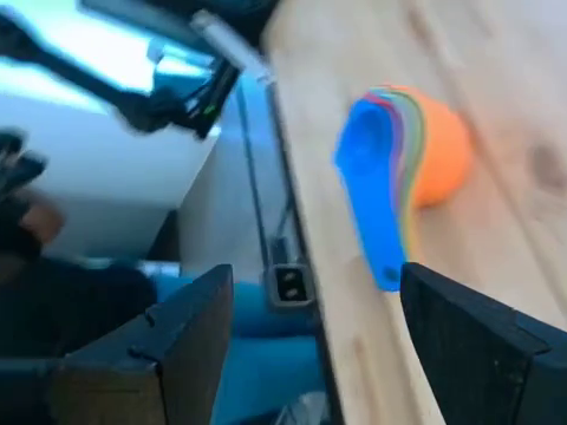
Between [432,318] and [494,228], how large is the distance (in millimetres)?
202

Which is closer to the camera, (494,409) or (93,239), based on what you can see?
(494,409)

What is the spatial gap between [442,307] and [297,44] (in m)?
0.505

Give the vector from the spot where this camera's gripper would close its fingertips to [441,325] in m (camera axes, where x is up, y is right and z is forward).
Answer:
(-0.006, 0.023, -0.026)

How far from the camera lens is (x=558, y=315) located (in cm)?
21.7

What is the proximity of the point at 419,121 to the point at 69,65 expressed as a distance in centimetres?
69.1

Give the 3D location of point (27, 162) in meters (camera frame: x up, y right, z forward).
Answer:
(0.075, -0.385, 0.574)

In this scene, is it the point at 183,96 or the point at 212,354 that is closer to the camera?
the point at 212,354

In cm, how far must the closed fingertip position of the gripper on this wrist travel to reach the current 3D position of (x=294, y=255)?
34.1

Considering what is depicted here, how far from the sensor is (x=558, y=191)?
224mm

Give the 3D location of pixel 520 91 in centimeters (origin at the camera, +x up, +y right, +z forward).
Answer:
(8.0, 15.6, 25.0)

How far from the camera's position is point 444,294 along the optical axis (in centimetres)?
8.3

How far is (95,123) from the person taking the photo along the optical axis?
2.876m

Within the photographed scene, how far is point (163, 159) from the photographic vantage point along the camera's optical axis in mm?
3280

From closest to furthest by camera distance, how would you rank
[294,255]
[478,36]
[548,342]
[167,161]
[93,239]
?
[548,342]
[478,36]
[294,255]
[167,161]
[93,239]

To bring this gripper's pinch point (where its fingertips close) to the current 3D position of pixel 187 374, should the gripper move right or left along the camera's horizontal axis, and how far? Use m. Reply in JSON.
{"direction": "left", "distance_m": 0.029}

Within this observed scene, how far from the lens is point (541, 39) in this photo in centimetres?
24.1

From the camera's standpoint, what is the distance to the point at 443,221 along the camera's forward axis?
0.955ft

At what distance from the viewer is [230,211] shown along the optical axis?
107.74 inches

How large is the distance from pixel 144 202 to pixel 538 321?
12.115ft

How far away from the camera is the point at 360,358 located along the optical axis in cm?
35.2

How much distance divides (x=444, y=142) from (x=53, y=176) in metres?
3.436

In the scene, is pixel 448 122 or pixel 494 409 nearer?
pixel 494 409

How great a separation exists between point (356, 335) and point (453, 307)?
301 mm

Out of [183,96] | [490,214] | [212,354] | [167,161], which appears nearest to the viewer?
[212,354]

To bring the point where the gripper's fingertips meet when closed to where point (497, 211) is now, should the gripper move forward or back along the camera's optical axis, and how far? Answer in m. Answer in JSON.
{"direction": "forward", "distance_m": 0.146}

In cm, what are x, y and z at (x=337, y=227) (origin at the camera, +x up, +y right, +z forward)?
(-1.5, 5.6, 40.3)
